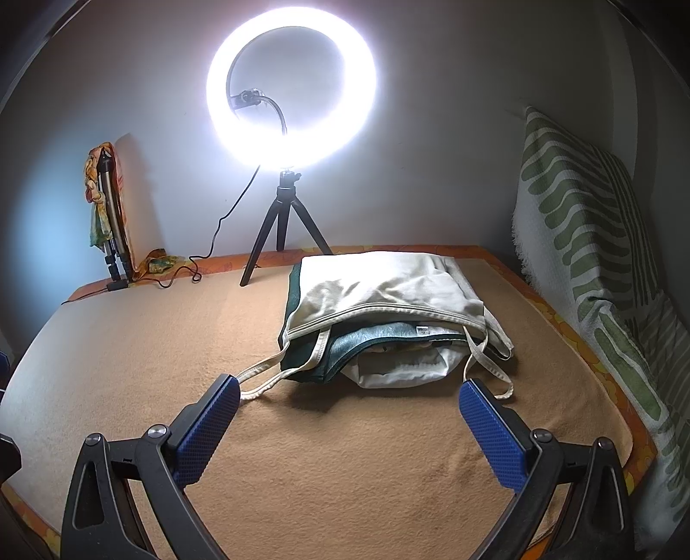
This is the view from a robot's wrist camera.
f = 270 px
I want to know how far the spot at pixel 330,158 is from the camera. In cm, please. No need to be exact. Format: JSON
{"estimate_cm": 47}
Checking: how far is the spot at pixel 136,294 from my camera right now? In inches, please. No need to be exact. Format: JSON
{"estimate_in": 17}
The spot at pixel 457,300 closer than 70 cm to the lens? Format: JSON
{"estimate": true}
